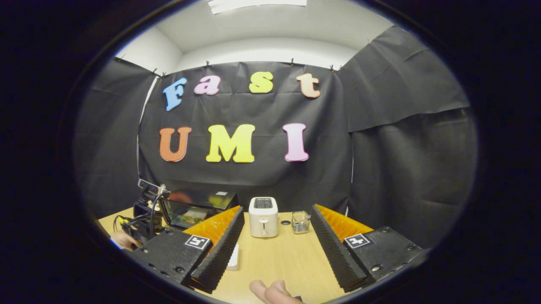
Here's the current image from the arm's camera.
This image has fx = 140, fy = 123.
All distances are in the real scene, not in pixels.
**Question:** What distance separates the point at 313,163 from the point at 199,65?
**Answer:** 142.9 cm

**Question:** how far between the point at 170,165 and the point at 302,225
**Answer:** 99.4 cm

**Question:** How far would I have to move to get from the point at 227,183 to the point at 190,218 in a straight line?
**Answer:** 46.6 cm

**Question:** Need the closer of the point at 227,183 and the point at 302,225 to the camera.
**Answer:** the point at 302,225

**Question:** How far from the camera would you say the point at 362,126 is?
**Answer:** 79.4 cm

**Question:** Compare the point at 190,218 with the point at 199,65: which one is closer to the camera?
**Answer:** the point at 190,218

